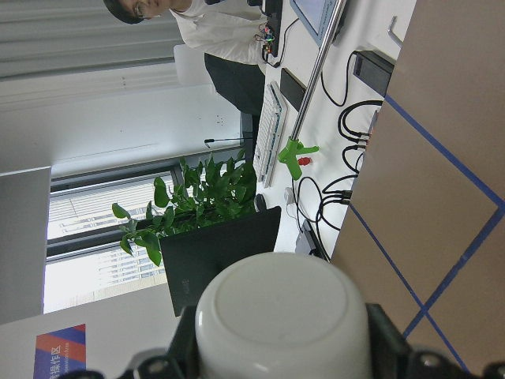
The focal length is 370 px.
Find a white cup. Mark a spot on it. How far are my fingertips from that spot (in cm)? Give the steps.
Where the fingertips would meet: at (281, 321), depth: about 16.0 cm
White cup: at (281, 315), depth: about 11.4 cm
Forward = object depth - fingertip depth = 11.4 - 16.0 = -4.6 cm
Right of the fingertips: about -0.3 cm
Down from the fingertips: about -1.9 cm
Total distance = sqrt(forward^2 + right^2 + down^2) = sqrt((-4.6)^2 + (-0.3)^2 + (-1.9)^2) = 5.0 cm
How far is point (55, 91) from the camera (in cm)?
326.1
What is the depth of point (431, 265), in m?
0.540
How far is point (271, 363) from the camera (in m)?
0.101
